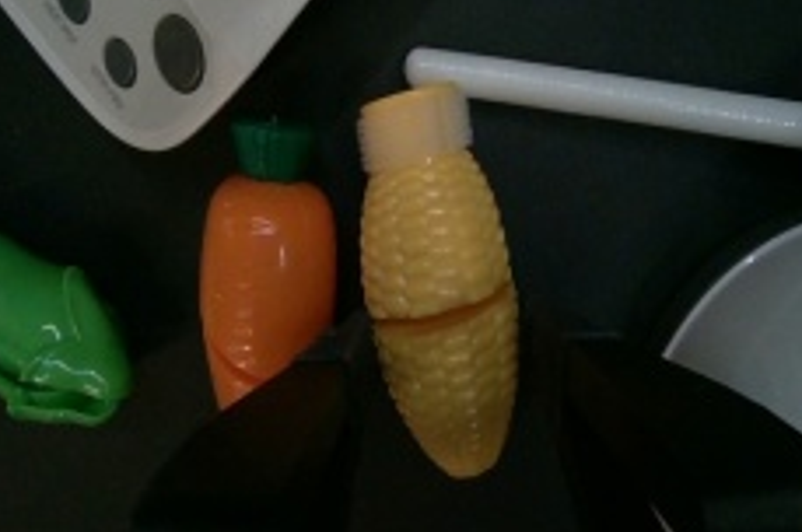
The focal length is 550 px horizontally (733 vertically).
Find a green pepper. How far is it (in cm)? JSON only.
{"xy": [43, 334], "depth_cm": 15.4}
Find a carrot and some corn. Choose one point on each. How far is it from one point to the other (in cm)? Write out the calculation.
Carrot: pixel (267, 292), depth ≈ 13.4 cm
Corn: pixel (439, 274), depth ≈ 13.0 cm
Difference in the image plane ≈ 4.2 cm
Depth difference = 13.4 − 13.0 = 0.4 cm
Distance = √(difference in the image plane² + depth difference²) = √(4.2² + 0.4²) = 4.2 cm
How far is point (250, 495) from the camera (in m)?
0.074
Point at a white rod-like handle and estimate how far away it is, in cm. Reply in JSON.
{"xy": [656, 99], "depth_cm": 14.4}
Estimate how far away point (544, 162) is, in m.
0.160
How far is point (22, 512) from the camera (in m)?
0.189
